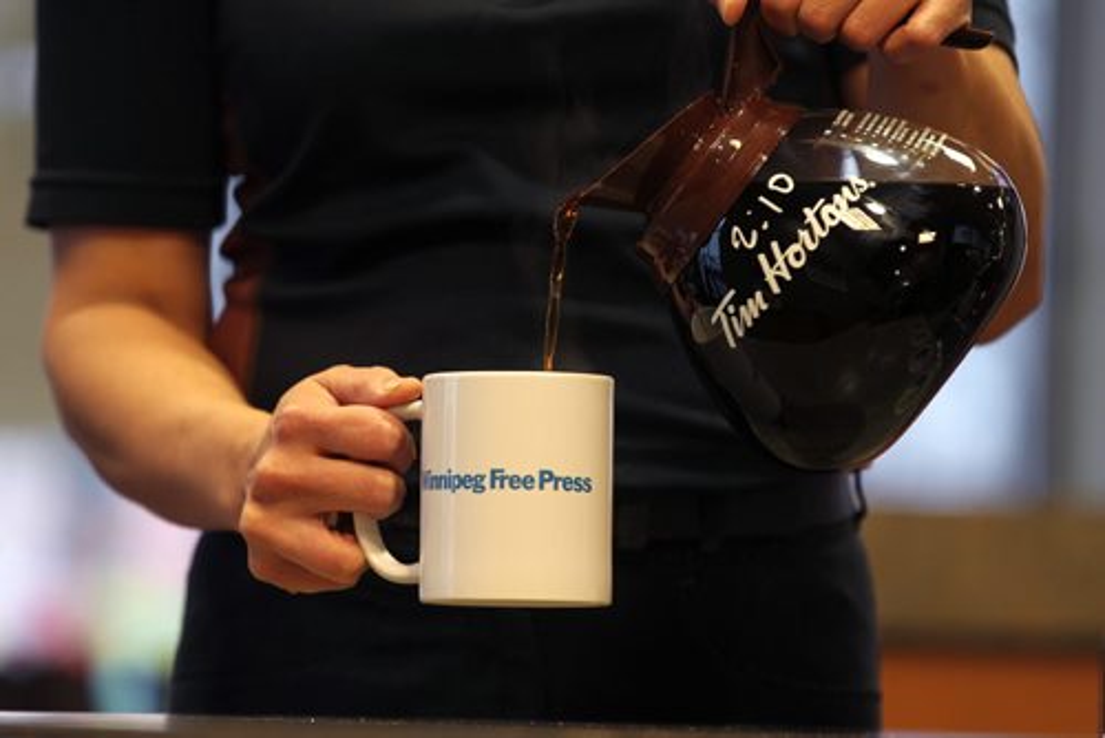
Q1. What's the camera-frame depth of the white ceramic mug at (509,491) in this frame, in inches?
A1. 53.5 in.

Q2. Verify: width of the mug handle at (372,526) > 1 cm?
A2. Yes.

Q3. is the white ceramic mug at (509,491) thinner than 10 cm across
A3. Yes.

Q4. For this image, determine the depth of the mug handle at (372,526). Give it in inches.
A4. 56.0 in.

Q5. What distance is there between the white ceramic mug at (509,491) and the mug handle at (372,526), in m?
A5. 0.090 m.

